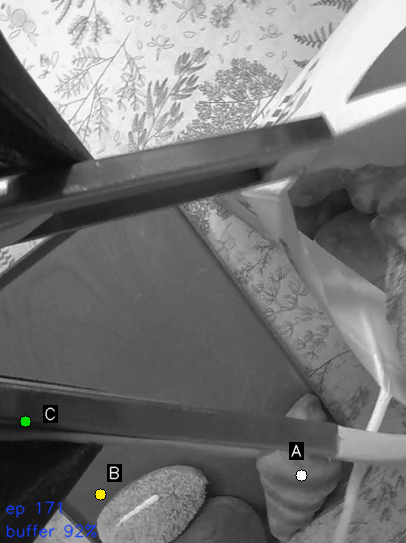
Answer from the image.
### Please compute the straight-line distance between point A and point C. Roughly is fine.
35 centimetres

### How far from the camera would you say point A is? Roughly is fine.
36 centimetres

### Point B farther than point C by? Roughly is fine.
33 centimetres

